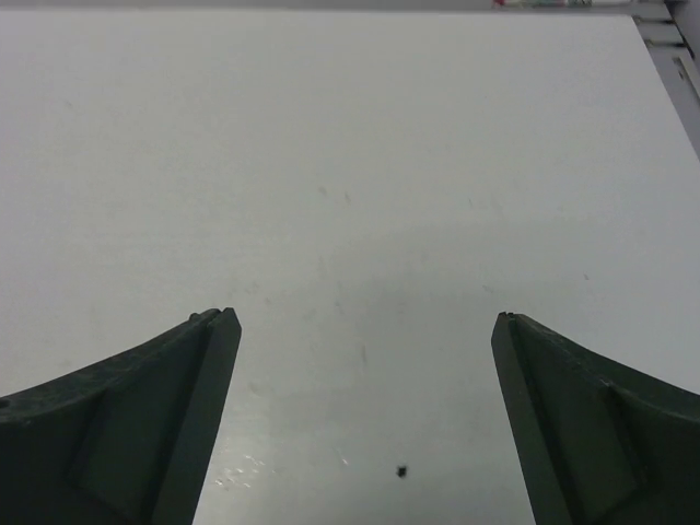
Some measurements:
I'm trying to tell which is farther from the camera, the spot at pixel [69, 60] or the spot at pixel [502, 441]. the spot at pixel [69, 60]
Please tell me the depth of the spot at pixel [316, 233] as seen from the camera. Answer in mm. 296 mm
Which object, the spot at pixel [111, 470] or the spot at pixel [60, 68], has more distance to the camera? the spot at pixel [60, 68]
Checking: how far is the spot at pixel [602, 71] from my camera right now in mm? 371 mm
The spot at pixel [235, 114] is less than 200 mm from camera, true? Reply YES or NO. NO
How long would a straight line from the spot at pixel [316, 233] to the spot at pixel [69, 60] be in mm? 227 mm
